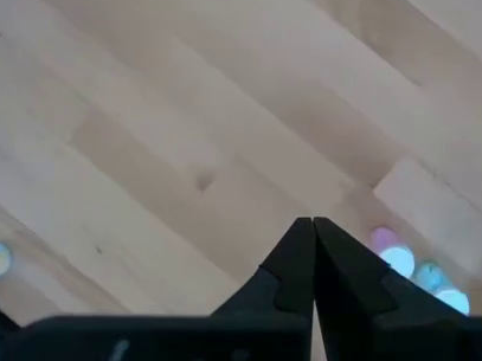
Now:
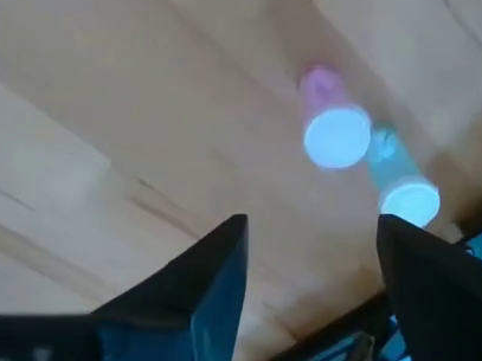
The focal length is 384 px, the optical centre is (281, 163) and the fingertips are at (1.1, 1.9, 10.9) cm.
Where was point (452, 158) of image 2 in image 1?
out of view
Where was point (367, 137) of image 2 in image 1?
[412, 264]
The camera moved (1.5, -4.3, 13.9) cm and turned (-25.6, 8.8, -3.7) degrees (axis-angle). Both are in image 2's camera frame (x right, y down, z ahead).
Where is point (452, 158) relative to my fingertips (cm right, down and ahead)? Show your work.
In image 1: out of view, so can't triangulate
Estimated depth ≈ 24.0 cm
Right of the camera = (x - centre x) × depth / focal length = (452 - 281) × 24.0 / 384 = 10.7 cm
Down from the camera = (y - centre y) × depth / focal length = (158 - 163) × 24.0 / 384 = -0.3 cm
From the fingertips = (right, down, depth) - fingertips = (10.7, -0.3, 24.0) - (1.1, 1.9, 10.9) = (9.6, -2.2, 13.1) cm
If I closed now, would that point be between the fingertips? no
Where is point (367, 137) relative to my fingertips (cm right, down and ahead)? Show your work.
In image 1: (412, 264)
Lens distortion: small
With the camera's turn undone = (412, 264) rotated by (25.6, -8.8, 3.7) degrees = (345, 95)
Disparity in y = 95 - 137 = -42 px
Pixels from centre = 95 - 163 = -68 px
Depth = (focal length × move down - pixels from centre × move ahead) / disparity = (384 × (-4.3) - (-68) × 13.9) / (-42) = (-1651.2 - (-945.2)) / (-42) = -706 / (-42) = 16.8 cm
Right of the camera = (x - centre x) × depth / focal length = (367 - 281) × 16.8 / 384 = 3.8 cm
Down from the camera = (y - centre y) × depth / focal length = (137 - 163) × 16.8 / 384 = -1.1 cm
From the fingertips = (right, down, depth) - fingertips = (3.8, -1.1, 16.8) - (1.1, 1.9, 10.9) = (2.7, -3.0, 5.9) cm
If I closed now, would that point be between the fingertips? no
